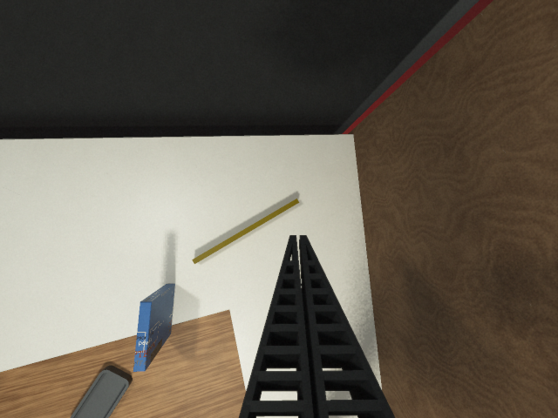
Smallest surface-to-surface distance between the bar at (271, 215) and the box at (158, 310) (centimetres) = 5 cm
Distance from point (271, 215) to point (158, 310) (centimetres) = 25 cm
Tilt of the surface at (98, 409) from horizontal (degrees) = 0 degrees
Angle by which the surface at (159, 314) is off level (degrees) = 90 degrees
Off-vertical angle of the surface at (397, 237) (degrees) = 0 degrees
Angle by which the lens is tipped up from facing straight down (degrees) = 11 degrees
